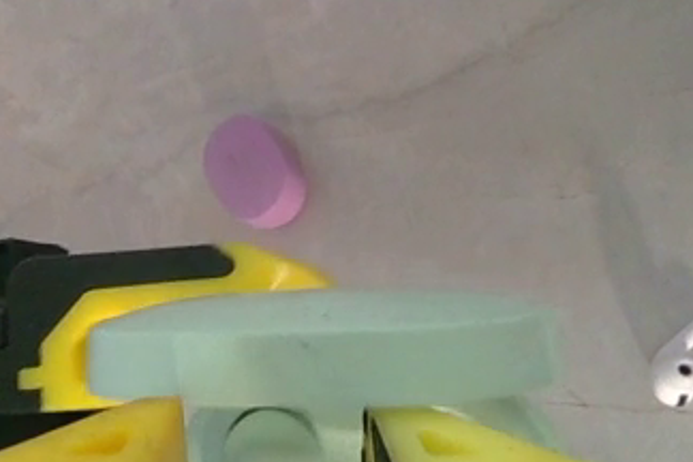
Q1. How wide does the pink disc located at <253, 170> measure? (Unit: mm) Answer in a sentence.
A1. The real width of the pink disc located at <253, 170> is roughly 59 mm.

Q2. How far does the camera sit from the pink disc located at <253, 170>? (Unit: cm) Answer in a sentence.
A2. From the lens, the pink disc located at <253, 170> is about 40.2 cm away.

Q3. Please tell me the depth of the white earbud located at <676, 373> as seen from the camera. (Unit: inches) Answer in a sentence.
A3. The white earbud located at <676, 373> lies at roughly 11.0 in from the camera.

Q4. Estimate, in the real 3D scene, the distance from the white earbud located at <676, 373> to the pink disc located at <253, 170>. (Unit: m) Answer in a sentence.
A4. The direct distance between the white earbud located at <676, 373> and the pink disc located at <253, 170> works out to 0.198 m.

